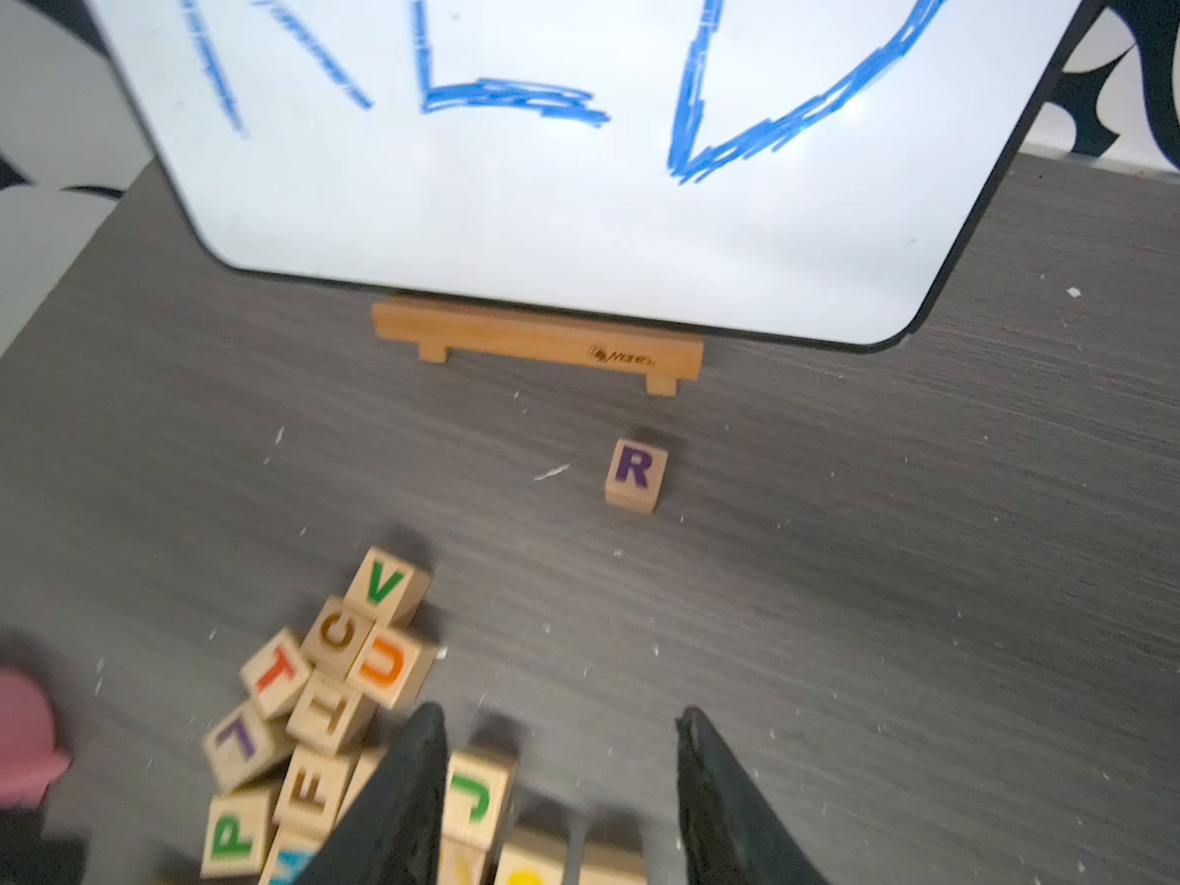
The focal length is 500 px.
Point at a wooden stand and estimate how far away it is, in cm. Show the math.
Location: (659, 354)
Endpoints: (373, 321), (700, 368)
Size in the image = √((700 − 373)² + (368 − 321)²) = 330 px
Real size ≈ 19.5 cm
Depth = focal length × real size / size in the image = 500 × 19.5 / 330 = 29.5 cm
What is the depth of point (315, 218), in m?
0.293
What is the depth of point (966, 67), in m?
0.186
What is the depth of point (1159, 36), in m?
0.312
